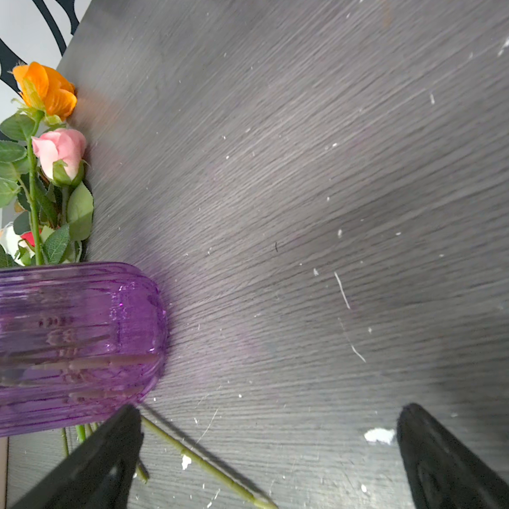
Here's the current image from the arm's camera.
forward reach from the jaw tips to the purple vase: 59 mm
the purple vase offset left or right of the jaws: 137 mm to the left
